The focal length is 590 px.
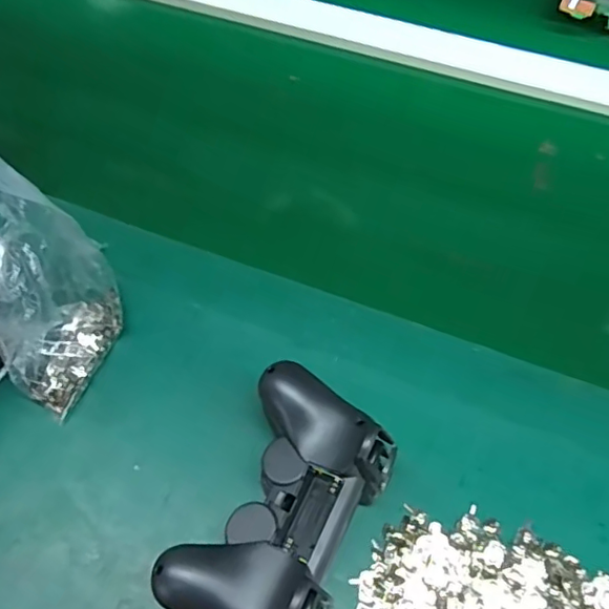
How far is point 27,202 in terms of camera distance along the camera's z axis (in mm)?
355

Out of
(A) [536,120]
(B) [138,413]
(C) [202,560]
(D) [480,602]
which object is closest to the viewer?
(C) [202,560]

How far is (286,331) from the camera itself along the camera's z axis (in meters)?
0.435

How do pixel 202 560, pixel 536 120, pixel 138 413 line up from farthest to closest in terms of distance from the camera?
pixel 536 120 > pixel 138 413 > pixel 202 560

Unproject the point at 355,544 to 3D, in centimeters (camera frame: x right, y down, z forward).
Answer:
(3.0, 14.9, 36.9)

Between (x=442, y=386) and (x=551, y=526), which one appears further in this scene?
(x=442, y=386)

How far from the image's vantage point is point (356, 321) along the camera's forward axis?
1.476ft

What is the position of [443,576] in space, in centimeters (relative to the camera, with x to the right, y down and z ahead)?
(8.1, 16.2, 35.9)

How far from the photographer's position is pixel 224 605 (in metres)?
0.296

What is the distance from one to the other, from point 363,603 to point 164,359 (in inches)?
8.01

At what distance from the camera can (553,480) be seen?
1.331 ft

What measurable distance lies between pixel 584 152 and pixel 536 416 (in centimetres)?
59.0

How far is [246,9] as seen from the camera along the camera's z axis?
707mm

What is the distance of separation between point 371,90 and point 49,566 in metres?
0.710

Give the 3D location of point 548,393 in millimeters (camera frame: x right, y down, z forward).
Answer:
(170, 63, 438)

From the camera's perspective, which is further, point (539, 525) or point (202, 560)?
point (539, 525)

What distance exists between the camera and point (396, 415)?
0.413 meters

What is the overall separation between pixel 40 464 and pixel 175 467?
9.1 centimetres

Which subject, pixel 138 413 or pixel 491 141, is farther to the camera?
pixel 491 141

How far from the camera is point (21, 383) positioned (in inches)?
14.63

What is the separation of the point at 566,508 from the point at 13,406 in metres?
0.370

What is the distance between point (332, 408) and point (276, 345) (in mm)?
94

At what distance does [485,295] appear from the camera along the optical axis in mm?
975
